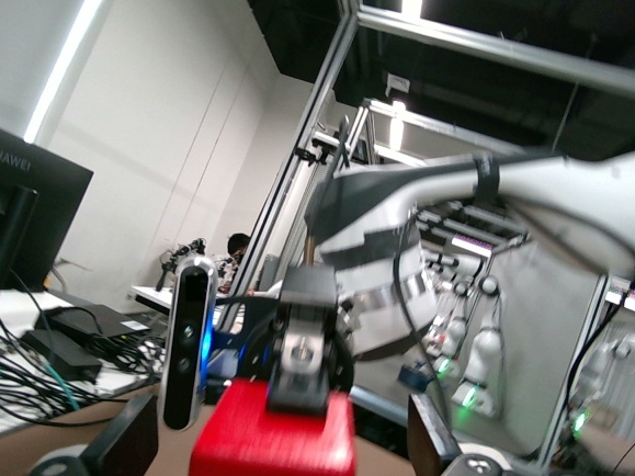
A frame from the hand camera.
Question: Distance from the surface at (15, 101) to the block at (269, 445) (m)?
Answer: 2.99 meters

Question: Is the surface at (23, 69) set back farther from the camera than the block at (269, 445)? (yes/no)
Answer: yes

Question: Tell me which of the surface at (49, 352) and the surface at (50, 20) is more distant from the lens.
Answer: the surface at (50, 20)

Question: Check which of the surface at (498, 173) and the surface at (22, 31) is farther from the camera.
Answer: the surface at (22, 31)

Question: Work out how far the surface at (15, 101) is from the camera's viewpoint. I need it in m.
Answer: 2.46 meters

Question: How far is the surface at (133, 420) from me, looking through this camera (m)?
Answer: 0.13 meters

